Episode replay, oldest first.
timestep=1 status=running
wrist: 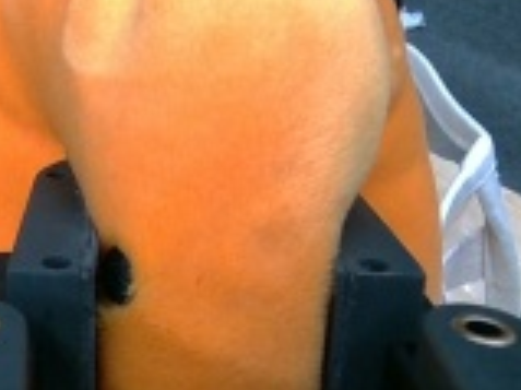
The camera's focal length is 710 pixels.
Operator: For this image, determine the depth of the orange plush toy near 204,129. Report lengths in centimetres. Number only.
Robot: 7.5
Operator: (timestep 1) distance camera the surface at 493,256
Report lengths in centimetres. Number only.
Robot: 25.6
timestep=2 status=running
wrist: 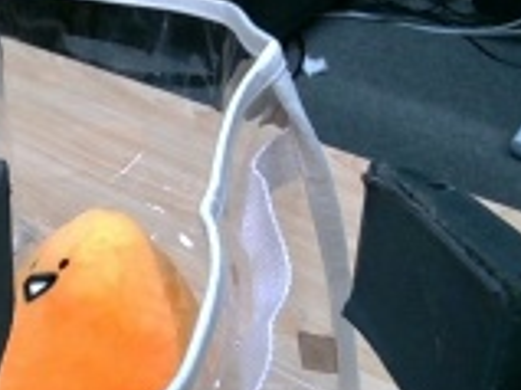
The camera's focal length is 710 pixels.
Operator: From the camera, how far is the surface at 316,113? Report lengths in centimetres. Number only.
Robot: 170.5
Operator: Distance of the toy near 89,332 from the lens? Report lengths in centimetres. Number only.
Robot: 27.0
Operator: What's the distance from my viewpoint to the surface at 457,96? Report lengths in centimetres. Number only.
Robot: 178.0
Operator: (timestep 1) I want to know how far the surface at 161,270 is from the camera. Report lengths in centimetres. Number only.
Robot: 7.7
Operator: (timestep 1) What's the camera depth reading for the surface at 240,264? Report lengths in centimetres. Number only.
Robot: 7.7
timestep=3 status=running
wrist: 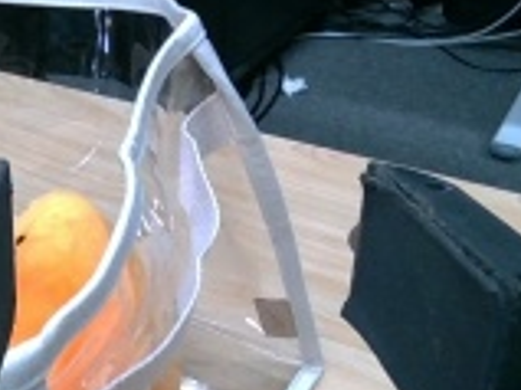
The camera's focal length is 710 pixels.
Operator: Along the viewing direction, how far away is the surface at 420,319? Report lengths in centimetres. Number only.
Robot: 9.5
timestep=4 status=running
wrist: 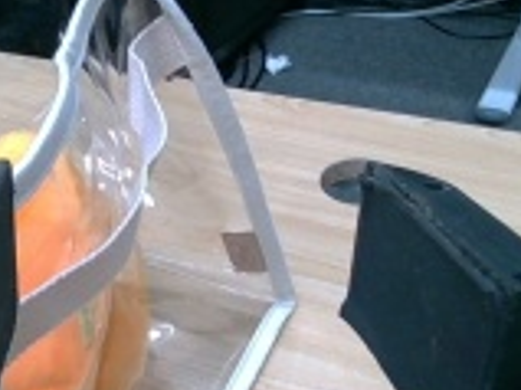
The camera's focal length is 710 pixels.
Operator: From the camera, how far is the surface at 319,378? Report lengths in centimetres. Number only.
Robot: 36.8
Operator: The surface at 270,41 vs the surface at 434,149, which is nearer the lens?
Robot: surface at 434,149
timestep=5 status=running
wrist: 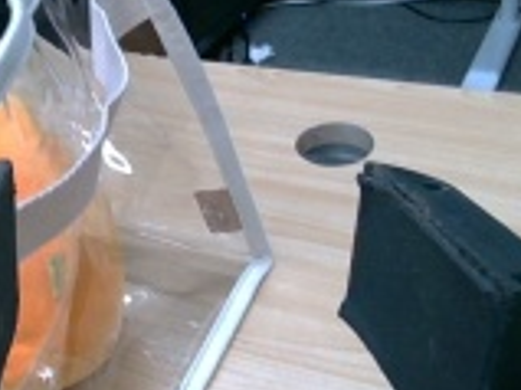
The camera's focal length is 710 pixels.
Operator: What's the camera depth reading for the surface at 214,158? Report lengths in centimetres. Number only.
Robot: 36.7
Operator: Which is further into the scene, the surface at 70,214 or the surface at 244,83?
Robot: surface at 244,83
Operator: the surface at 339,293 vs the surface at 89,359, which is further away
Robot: surface at 339,293
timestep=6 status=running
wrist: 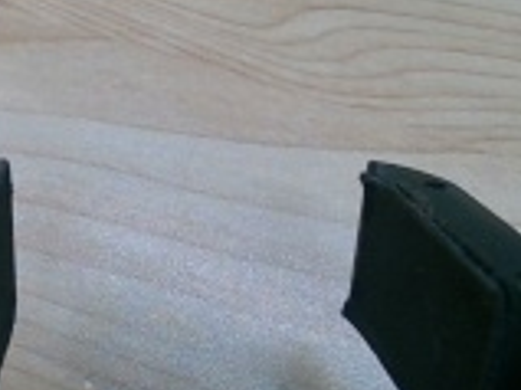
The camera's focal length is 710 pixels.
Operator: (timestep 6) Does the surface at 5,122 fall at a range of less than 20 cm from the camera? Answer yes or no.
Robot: Yes
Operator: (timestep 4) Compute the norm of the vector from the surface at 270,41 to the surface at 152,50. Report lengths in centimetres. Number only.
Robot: 171.4
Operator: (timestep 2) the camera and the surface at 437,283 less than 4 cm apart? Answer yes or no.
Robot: No
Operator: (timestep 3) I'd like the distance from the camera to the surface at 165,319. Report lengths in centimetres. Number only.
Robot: 24.5
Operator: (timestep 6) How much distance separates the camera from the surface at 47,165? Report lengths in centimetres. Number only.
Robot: 13.9
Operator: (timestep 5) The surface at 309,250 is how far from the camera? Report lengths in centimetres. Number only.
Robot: 41.1
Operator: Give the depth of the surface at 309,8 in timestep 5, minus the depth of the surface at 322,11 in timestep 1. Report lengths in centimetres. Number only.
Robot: 196.7
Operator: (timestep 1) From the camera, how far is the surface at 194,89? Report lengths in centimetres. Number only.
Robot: 7.5
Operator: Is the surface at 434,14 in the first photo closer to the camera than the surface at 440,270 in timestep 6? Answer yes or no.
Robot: No
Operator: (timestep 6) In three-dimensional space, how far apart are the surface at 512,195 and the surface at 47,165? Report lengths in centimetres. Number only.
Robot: 9.1
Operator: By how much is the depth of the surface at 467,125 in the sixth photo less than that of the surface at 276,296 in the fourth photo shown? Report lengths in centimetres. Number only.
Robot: 24.6
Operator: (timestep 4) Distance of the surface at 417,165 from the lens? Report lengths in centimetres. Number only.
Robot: 49.9
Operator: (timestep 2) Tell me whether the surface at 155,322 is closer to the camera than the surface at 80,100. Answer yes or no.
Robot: Yes
